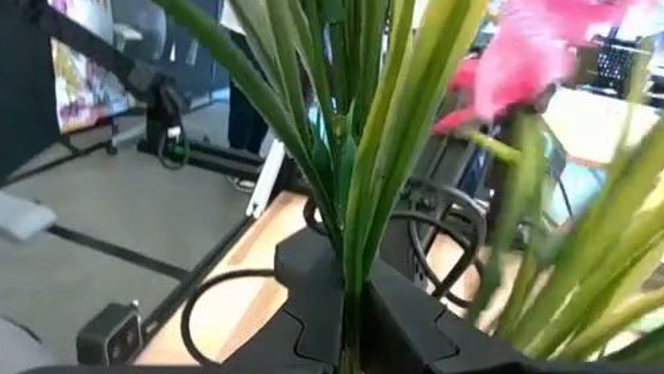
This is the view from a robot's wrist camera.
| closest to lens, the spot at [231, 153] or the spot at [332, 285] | spot at [332, 285] |
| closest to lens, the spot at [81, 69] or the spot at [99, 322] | spot at [99, 322] |
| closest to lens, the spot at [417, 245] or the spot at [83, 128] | spot at [417, 245] |
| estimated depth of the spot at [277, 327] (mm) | 68 |
